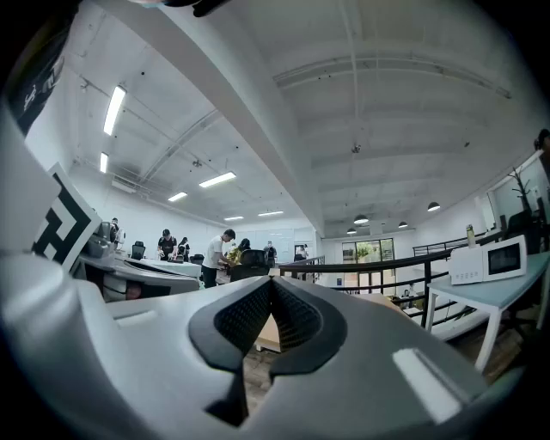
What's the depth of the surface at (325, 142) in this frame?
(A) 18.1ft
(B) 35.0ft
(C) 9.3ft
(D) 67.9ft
(C)
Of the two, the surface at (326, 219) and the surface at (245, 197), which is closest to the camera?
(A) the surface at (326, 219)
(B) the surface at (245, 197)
(B)
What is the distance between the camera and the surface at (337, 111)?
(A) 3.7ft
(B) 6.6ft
(B)
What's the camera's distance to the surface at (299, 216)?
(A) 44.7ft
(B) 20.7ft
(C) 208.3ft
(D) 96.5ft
(B)
